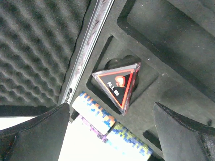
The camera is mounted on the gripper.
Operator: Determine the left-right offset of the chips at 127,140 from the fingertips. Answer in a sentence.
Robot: The TCP must translate sideways to align with the chips at 127,140, by 21 mm right.
